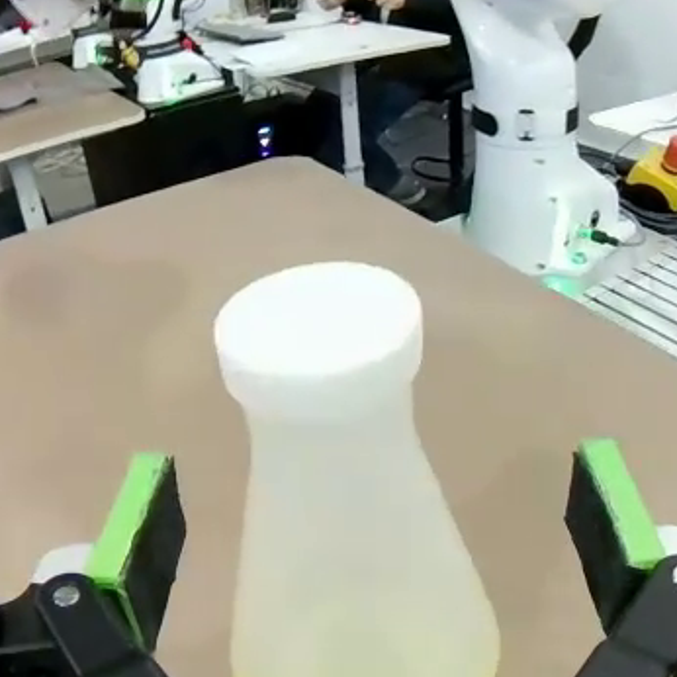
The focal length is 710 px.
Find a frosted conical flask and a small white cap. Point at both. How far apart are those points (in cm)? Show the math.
Frosted conical flask: pixel (364, 607), depth ≈ 17.4 cm
Small white cap: pixel (321, 339), depth ≈ 15.9 cm
Difference across the image ≈ 7.5 cm
Depth difference = 17.4 - 15.9 = 1.5 cm
Distance = √(difference across the image² + depth difference²) = √(7.5² + 1.5²) = 7.6 cm
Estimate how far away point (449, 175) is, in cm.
286.4
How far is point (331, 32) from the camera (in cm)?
213.2
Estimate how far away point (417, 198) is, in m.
2.824
